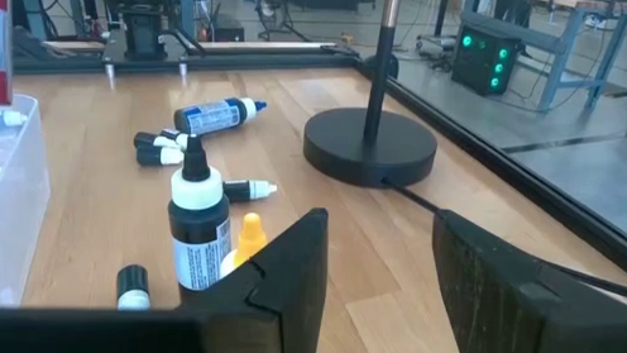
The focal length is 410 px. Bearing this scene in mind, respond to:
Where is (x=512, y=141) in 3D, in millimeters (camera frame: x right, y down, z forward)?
(1381, -245, 2748)

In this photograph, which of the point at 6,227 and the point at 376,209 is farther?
the point at 376,209

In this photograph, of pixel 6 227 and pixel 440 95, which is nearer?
pixel 6 227

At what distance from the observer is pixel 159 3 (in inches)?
24.55

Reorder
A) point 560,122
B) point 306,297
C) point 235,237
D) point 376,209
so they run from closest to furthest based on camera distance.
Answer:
point 306,297 < point 235,237 < point 376,209 < point 560,122

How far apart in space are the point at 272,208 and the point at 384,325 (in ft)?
0.497

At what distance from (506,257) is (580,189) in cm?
264.8

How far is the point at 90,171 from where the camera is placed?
0.406 metres

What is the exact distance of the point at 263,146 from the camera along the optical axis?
0.477 m

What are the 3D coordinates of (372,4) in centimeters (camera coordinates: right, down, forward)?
(64.0, -186.4, 435.8)

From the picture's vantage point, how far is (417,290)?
30.0 centimetres

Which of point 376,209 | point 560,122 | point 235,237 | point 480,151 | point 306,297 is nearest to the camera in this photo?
point 306,297

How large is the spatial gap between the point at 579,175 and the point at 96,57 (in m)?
2.636

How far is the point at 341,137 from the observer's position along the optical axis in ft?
1.476

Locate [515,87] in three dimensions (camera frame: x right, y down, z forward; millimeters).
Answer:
(1905, -835, 3728)

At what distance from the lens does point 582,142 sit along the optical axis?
2.837 metres

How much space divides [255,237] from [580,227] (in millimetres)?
340

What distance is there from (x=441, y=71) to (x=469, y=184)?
3.947 m

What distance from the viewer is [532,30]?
10.343 ft

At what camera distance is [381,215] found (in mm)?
376

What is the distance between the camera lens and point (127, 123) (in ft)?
1.645

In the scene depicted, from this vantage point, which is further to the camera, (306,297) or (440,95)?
(440,95)

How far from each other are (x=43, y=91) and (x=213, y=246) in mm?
469
